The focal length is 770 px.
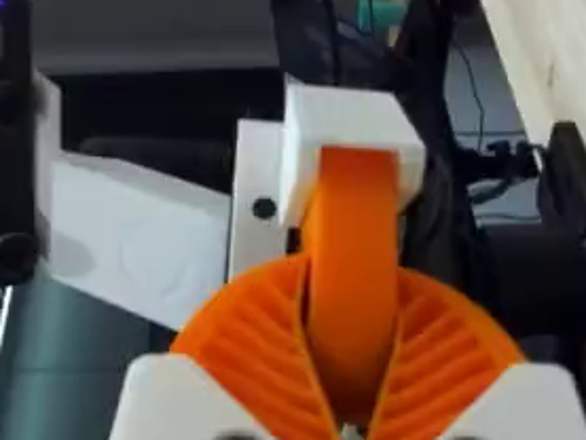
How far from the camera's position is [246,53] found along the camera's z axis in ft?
13.73

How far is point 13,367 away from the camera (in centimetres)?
323.8

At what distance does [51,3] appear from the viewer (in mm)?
4111

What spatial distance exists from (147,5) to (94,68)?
1.422 ft

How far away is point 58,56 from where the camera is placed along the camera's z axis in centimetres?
412.9

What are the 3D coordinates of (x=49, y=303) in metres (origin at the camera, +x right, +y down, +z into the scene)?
(-1.067, 0.370, 3.449)

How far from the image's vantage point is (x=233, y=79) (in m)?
4.33

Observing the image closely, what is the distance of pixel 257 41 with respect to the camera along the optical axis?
4182 millimetres

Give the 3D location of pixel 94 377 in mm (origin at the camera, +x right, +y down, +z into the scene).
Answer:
(-818, 653, 3215)

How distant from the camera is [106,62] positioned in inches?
162.83

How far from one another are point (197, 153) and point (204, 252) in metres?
0.07

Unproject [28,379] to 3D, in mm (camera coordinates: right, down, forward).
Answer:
(-1077, 655, 3195)

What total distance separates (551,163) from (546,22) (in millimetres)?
108

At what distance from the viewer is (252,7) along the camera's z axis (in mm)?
4173

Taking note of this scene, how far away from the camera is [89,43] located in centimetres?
413.8

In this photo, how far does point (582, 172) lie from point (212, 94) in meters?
3.89
